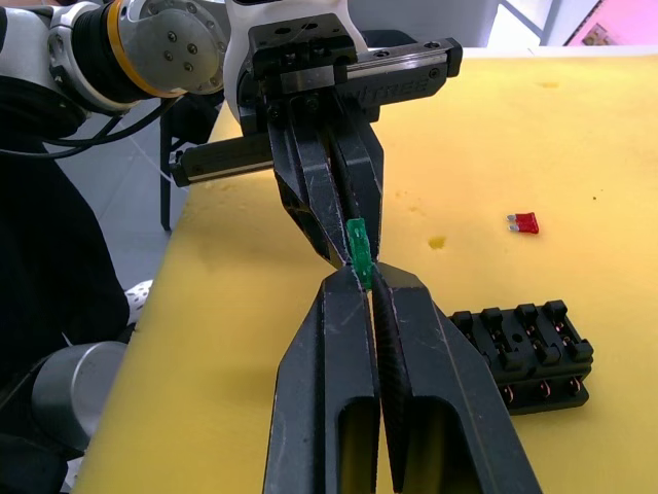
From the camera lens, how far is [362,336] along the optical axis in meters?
0.068

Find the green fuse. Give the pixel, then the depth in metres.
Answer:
(357, 248), 0.099 metres

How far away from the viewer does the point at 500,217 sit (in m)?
0.291

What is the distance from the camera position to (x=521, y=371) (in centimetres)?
18.2

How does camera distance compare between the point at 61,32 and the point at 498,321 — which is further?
the point at 61,32

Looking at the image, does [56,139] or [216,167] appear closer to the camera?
[216,167]

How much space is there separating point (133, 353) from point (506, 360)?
0.191 m

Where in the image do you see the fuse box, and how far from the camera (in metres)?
[523,355], 0.181 metres

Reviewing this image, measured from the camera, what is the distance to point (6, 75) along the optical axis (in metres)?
0.248

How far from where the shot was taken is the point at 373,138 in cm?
14.3

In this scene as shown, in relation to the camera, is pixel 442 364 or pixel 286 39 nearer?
pixel 442 364

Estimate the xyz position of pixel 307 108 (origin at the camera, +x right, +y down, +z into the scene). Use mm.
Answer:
(-9, -50, 148)

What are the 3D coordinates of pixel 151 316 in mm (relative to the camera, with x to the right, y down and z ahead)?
(-106, 42, 237)

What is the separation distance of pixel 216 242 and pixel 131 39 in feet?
0.431

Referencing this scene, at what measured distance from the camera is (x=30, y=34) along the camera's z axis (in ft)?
0.833

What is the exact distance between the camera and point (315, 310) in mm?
77

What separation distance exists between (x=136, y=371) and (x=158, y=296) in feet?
0.161

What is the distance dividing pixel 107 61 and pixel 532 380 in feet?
0.973

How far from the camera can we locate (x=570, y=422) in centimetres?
18.9
